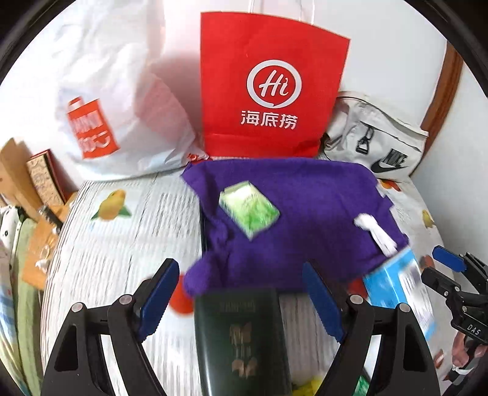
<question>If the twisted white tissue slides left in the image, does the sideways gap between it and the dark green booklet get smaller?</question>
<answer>Yes.</answer>
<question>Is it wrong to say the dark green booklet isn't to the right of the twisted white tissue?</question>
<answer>No.</answer>
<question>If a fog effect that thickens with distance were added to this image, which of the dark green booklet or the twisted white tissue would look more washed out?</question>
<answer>The twisted white tissue.</answer>
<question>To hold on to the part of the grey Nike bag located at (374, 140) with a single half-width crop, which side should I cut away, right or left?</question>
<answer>Left.</answer>
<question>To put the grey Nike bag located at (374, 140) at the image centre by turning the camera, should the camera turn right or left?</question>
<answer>Right.</answer>
